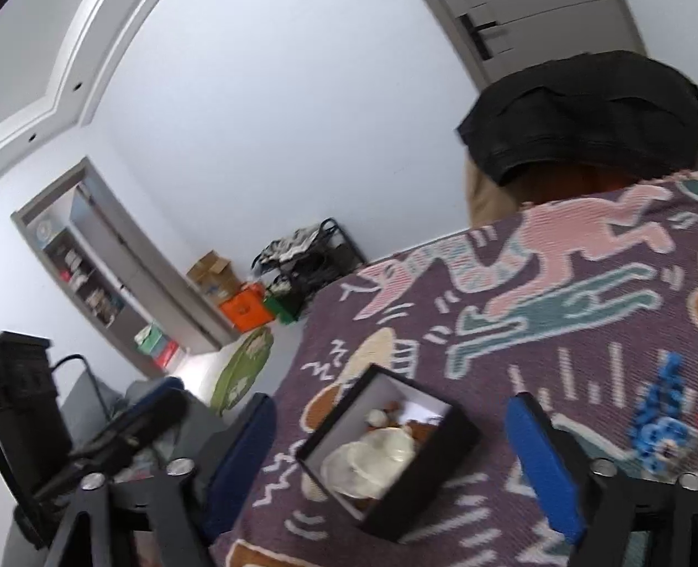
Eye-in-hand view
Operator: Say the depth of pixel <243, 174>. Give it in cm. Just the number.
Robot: 197
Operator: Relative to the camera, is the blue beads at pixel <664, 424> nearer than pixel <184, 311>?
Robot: yes
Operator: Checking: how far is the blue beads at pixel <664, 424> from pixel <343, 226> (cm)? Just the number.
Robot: 195
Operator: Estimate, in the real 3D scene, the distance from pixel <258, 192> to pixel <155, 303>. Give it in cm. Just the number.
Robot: 159
